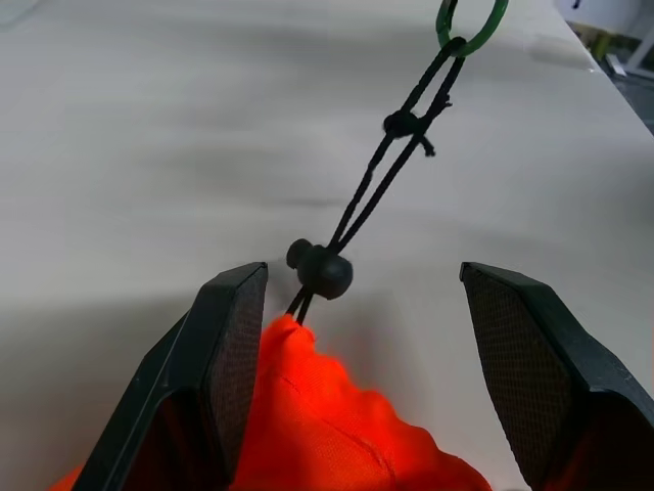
Query: Give a pixel on the orange pouch, and its distance along the optical axis in centimetres. If it isn't there, say n/a.
Result: column 337, row 430, 9 cm
Query: Please compute the straight-line distance between the surface at column 230, row 458 and the surface at column 208, row 370. Roughly is fine.
Result: 2 cm.
Query: At which pixel can you see the round toggle, and how far away, in centimetres? If it isn't there, say n/a.
Result: column 322, row 272, 10 cm
